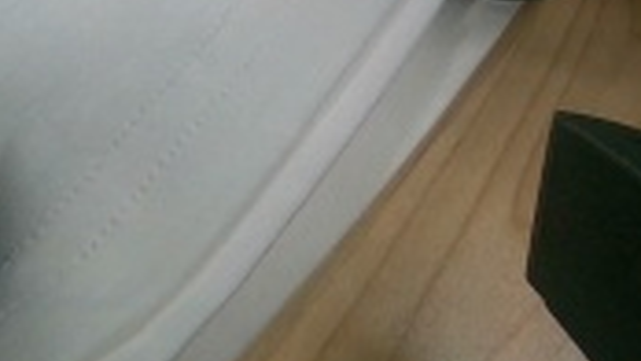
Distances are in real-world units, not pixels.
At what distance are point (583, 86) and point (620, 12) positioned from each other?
0.081 ft

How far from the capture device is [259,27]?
104 mm

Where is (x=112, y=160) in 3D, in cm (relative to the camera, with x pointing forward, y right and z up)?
(8.9, -2.4, 0.2)

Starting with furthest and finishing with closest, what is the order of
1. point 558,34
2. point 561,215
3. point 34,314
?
1. point 558,34
2. point 561,215
3. point 34,314

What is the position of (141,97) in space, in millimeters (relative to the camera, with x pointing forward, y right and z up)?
(93, -21, 10)

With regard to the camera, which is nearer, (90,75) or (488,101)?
(90,75)

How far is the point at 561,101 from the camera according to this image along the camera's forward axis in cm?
15.6

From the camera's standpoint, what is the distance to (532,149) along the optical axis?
5.83 inches

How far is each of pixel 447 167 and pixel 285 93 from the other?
48mm

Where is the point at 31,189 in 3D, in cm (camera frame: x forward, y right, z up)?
(8.6, -3.2, -0.1)

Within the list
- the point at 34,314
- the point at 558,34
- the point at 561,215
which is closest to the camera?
the point at 34,314

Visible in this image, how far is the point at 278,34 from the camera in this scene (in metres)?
0.105

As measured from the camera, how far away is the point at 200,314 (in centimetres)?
8.7

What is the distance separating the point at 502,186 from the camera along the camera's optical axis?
0.142 m

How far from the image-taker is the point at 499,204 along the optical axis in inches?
5.50

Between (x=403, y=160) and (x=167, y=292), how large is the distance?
0.203 feet

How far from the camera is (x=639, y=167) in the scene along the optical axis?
89 millimetres

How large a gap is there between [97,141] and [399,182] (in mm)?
60

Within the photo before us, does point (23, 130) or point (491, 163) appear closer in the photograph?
point (23, 130)

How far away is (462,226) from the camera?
5.32 inches

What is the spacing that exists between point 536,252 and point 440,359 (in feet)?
0.069

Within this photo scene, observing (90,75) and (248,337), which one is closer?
(90,75)
